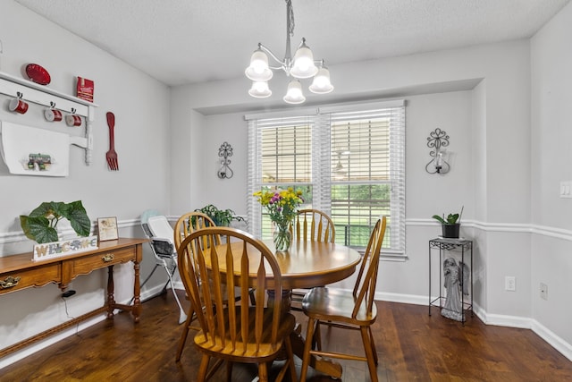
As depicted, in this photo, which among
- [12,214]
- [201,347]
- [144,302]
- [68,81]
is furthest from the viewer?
[144,302]

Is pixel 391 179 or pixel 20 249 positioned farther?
pixel 391 179

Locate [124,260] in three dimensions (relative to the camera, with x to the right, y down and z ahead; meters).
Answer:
(-1.39, 0.60, 2.50)

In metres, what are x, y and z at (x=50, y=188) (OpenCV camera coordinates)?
(-1.88, -0.02, 2.33)

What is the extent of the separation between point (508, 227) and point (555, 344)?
0.92 meters

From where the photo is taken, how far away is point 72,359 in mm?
2047

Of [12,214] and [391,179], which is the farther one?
[391,179]

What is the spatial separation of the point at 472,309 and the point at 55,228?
369 cm

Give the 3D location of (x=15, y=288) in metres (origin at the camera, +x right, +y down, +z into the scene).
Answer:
(-1.61, 0.58, 1.74)

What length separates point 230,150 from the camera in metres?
3.75

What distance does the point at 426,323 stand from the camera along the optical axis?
2.57 meters

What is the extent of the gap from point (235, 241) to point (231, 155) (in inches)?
58.0

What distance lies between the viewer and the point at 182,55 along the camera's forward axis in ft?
9.57

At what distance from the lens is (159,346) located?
219cm

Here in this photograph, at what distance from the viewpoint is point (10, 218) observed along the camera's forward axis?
207cm

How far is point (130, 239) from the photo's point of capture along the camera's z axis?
2.74 metres

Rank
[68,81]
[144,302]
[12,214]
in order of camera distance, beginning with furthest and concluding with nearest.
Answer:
[144,302] > [68,81] > [12,214]

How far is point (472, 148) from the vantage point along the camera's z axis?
294 centimetres

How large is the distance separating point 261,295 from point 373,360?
79cm

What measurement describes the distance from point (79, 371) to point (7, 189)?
1349 mm

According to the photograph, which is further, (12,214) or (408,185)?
(408,185)

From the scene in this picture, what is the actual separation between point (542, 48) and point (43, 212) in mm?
4073

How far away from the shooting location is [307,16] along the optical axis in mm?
2279
